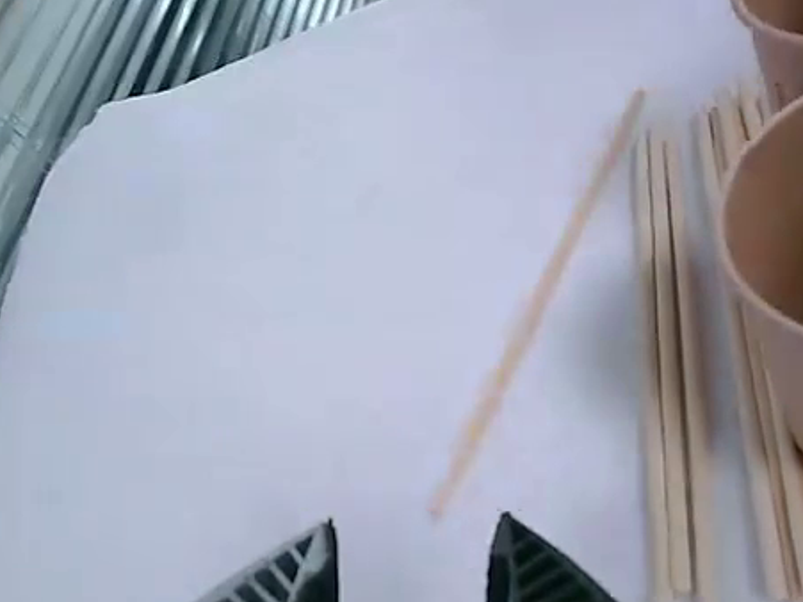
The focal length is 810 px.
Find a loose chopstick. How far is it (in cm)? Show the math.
Position in the image: (535, 309)
Endpoints: (433, 517), (642, 92)
Span in the image = √((642 - 433)² + (517 - 92)²) = 474 px
Actual span ≈ 18.8 cm
Depth = focal length × actual span / span in the image = 810 × 18.8 / 474 = 32.1 cm
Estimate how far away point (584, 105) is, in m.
0.333
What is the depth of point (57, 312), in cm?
44.2
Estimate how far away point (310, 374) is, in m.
0.335
